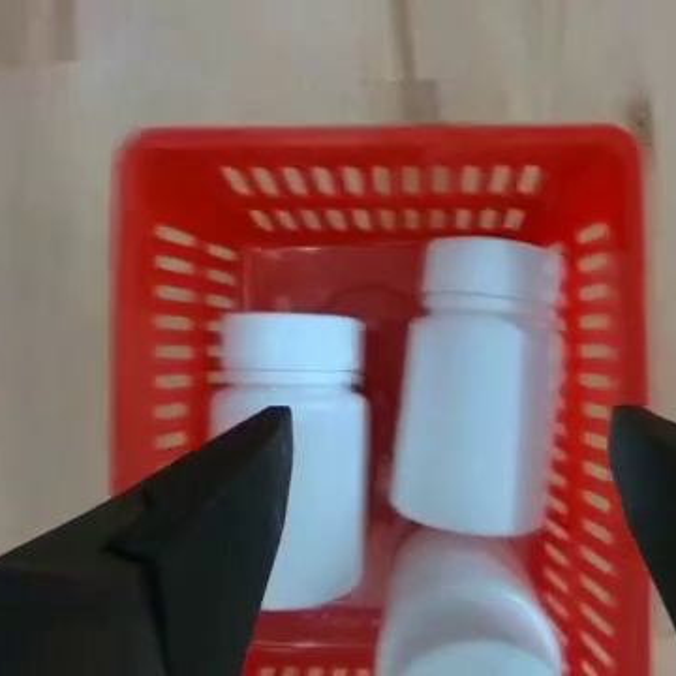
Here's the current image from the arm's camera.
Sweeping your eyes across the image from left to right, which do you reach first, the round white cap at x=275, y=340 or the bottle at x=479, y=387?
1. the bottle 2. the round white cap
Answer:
2. the round white cap
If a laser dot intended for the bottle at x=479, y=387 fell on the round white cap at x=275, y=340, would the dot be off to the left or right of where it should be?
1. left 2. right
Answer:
1. left
